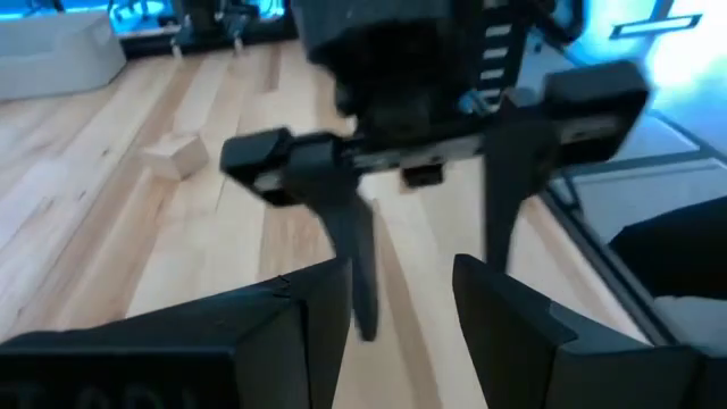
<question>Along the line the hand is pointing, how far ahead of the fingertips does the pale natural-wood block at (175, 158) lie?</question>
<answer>Approx. 25.0 cm.</answer>
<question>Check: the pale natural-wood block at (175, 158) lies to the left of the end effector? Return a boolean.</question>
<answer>True</answer>
